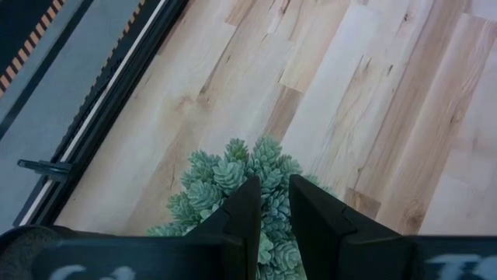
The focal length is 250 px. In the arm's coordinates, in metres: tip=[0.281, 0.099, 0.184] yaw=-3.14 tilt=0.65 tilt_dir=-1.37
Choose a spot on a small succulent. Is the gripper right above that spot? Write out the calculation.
Small succulent: pixel (232, 175)
Where the gripper would land: (281, 199)
Gap right in the image ≈ -0.033 m
Gap up in the image ≈ 0.016 m
Image right, in the arm's axes = (cos(yaw), sin(yaw)) = (cos(-3.14), sin(-3.14)) = (-1.000, -0.002)
Image up, in the arm's axes = (-sin(yaw), cos(yaw)) = (0.002, -1.000)
Move = gap right × image right + gap up × image up = -0.033 × (-1.000, -0.002) + 0.016 × (0.002, -1.000) = (0.033, -0.016) m
Goal = tip + move = (0.281, 0.099) + (0.033, -0.016) = (0.314, 0.083) m
Distance to move = √(0.033² + (-0.016)²) = 0.037 m
Lined up (within 0.02 m)? 0.037 ≥ 0.02, so no
